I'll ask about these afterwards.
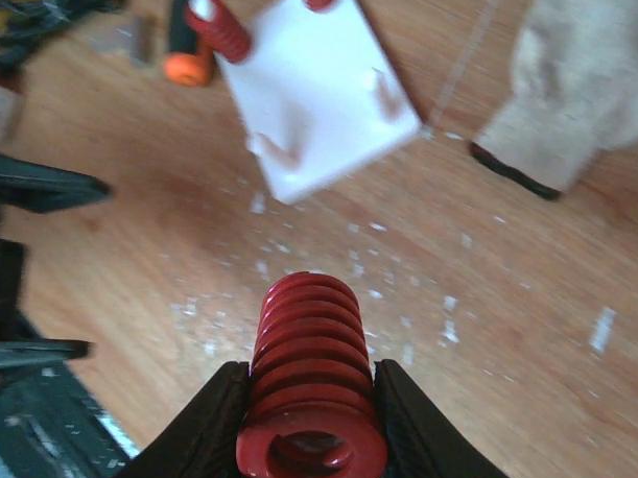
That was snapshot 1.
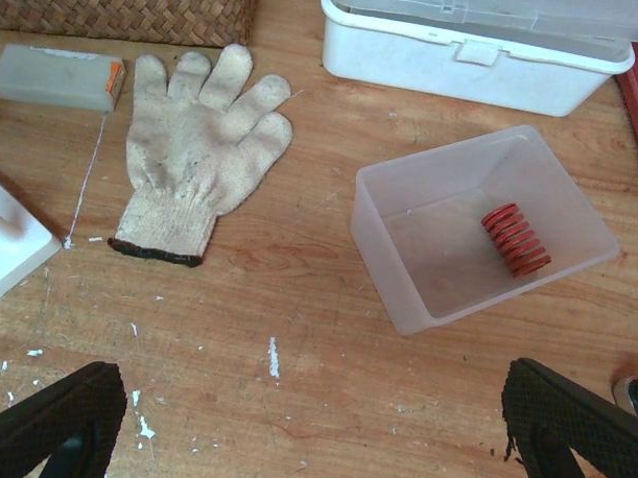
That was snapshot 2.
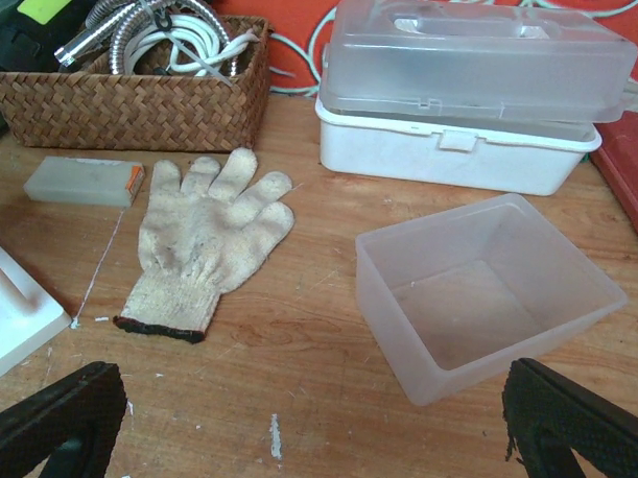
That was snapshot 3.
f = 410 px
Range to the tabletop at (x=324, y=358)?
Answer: Looks like 0.293 m.
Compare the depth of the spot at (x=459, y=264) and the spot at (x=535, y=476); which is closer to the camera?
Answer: The closer one is the spot at (x=535, y=476).
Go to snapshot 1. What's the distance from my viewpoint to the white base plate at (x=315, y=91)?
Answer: That's 0.316 m.
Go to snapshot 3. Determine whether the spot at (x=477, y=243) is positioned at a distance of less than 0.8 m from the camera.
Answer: Yes
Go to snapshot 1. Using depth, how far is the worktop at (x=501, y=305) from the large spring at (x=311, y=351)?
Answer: 0.221 m
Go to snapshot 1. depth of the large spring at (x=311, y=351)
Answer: 0.088 m, roughly.
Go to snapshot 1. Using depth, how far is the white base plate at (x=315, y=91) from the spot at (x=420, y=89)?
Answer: About 0.079 m.
